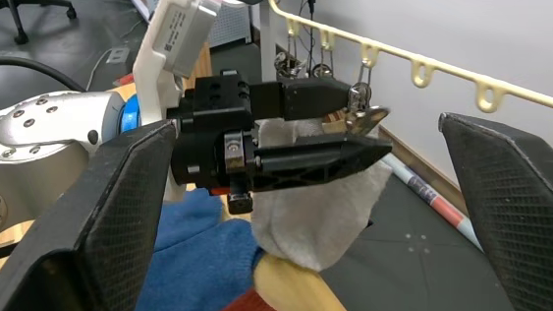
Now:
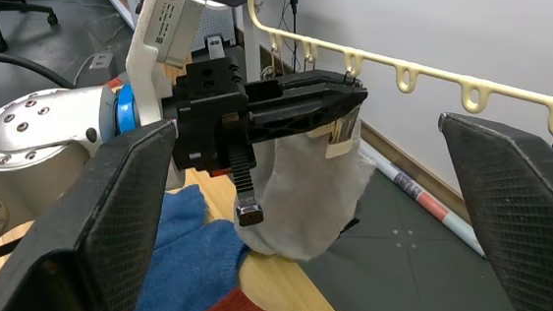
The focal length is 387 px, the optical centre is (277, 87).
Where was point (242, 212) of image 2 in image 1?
moved
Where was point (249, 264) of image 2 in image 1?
[264, 265]
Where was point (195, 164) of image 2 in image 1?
moved
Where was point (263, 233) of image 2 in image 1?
[277, 237]
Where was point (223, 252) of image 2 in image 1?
[238, 252]
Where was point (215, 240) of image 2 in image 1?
[230, 239]
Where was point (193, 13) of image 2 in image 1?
moved
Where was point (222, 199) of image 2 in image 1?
hidden
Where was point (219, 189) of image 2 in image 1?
hidden
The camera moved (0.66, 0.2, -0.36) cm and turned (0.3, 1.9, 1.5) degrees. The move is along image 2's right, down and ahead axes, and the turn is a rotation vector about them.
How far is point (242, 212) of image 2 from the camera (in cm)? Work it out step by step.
In image 1: it moved, so can't triangulate
Depth ≈ 18.9 cm
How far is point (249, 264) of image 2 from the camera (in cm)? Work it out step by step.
In image 1: (264, 265)
Lens distortion: small
Corrected for the turn = (264, 265) rotated by (-0.3, -1.9, -1.5) degrees = (256, 268)
Parallax in x = 256 − 249 = 7 px, too small to triangulate
Depth ≈ 37.4 cm
